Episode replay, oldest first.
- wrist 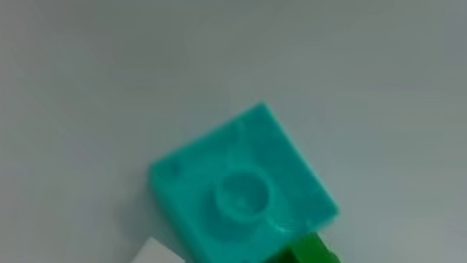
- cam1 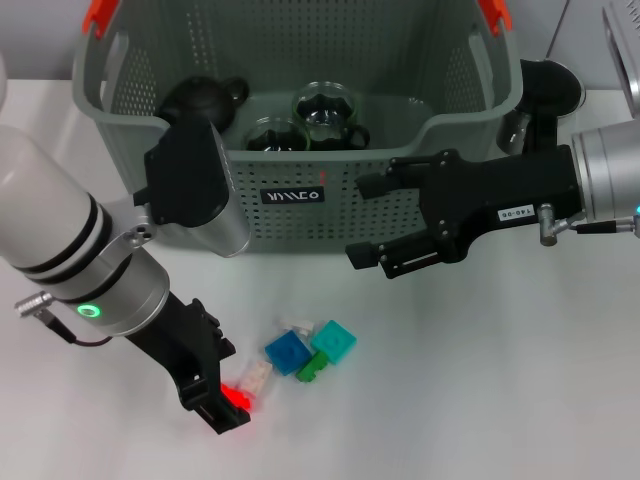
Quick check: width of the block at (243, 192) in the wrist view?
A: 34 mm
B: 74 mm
A
